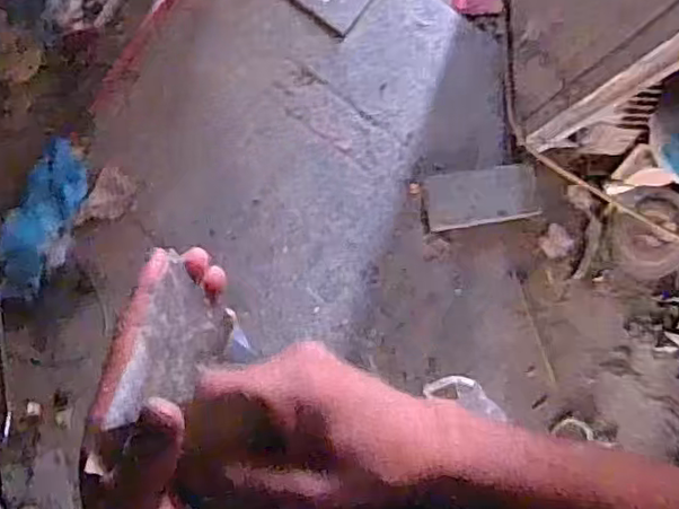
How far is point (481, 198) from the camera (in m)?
1.488
